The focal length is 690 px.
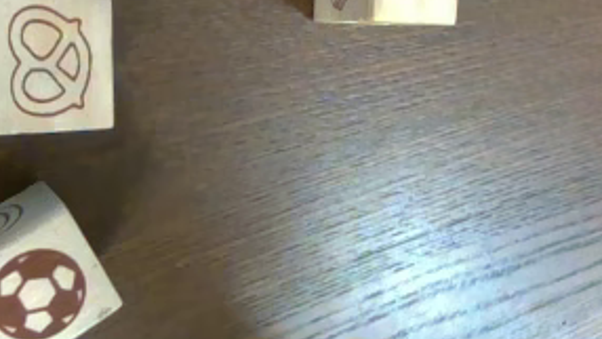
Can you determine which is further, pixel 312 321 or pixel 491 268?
pixel 491 268

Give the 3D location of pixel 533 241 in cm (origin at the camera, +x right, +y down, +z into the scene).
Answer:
(8.9, 2.8, 27.8)

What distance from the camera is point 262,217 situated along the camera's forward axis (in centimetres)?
21.3

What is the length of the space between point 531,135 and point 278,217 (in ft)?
0.36

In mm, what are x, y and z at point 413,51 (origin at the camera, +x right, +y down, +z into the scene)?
(37, -39, 231)

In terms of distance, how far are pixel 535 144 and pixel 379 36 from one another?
0.09 meters

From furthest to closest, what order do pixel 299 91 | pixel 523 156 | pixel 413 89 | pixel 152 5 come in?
pixel 523 156 > pixel 413 89 > pixel 299 91 > pixel 152 5

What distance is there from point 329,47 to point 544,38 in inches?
3.71

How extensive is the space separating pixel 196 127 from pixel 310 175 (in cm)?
4.3

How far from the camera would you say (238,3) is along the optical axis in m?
0.20

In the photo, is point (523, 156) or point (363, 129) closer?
point (363, 129)

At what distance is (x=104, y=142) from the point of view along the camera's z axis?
182 mm

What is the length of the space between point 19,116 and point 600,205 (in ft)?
0.79

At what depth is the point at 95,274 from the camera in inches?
6.12

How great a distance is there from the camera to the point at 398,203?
240mm

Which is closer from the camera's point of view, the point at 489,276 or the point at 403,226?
the point at 403,226

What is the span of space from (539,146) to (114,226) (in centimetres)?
16.6

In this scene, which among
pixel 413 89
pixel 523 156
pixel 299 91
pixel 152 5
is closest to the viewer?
pixel 152 5

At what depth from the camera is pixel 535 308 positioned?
0.939 feet

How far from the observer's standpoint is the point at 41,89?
14.1 cm

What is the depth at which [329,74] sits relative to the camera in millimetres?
216

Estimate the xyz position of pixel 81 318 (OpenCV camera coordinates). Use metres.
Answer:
(-0.051, 0.035, 0.156)

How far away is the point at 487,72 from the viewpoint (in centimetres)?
25.0
